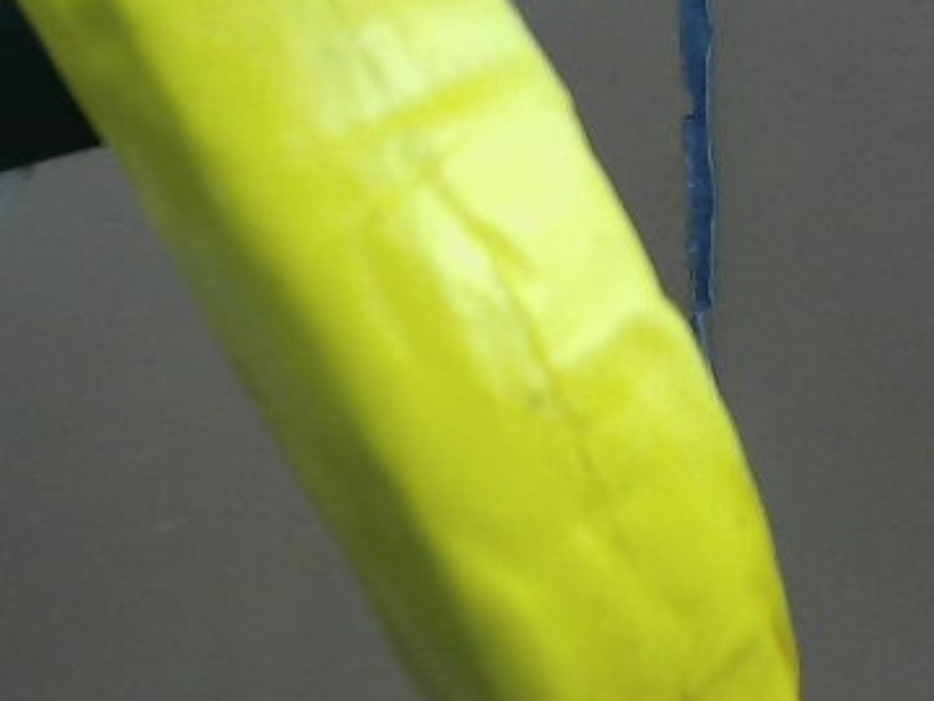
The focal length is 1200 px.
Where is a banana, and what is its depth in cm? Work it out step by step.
Pixel: (338, 123)
Endpoints: (195, 288), (561, 88)
Size in pixels = √((561 - 195)² + (288 - 88)²) = 417 px
Physical size ≈ 4.2 cm
Distance = focal length × physical size / size in pixels = 1200 × 4.2 / 417 = 12.1 cm
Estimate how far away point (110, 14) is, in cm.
10.8
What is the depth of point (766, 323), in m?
0.329
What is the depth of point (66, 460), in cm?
41.7
